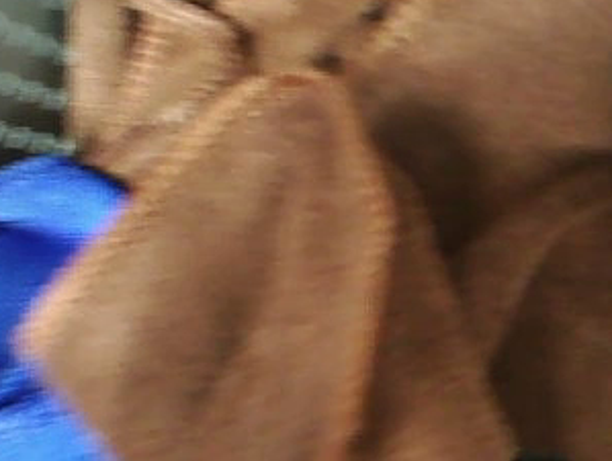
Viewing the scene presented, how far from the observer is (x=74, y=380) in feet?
0.553

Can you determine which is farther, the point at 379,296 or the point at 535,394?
the point at 535,394

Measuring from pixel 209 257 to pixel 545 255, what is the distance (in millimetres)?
58

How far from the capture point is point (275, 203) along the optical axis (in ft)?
0.516

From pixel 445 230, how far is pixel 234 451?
0.058 meters

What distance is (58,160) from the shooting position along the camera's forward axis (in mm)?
207

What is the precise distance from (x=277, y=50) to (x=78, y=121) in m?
0.046

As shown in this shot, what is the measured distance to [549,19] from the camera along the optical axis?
0.164 metres

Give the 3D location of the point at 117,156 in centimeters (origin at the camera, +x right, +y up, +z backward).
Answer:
(-3.9, 1.5, -20.6)

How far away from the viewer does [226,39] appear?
0.198 metres

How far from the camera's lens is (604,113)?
0.554 feet

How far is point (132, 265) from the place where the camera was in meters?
0.164

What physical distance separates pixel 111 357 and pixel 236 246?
29 millimetres

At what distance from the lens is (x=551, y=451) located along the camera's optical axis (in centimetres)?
16.6

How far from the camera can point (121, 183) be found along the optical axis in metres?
0.204

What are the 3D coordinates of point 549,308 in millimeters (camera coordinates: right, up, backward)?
(41, -13, -173)

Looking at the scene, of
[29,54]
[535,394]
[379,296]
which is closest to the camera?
[379,296]

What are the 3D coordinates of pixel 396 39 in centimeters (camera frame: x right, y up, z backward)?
(1.5, 3.3, -17.6)

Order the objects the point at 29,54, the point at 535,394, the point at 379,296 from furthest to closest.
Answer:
the point at 29,54, the point at 535,394, the point at 379,296

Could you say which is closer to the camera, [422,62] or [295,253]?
[295,253]

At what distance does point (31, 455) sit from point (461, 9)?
108 millimetres

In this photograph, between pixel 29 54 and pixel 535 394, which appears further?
pixel 29 54

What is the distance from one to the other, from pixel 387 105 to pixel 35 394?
0.268 feet
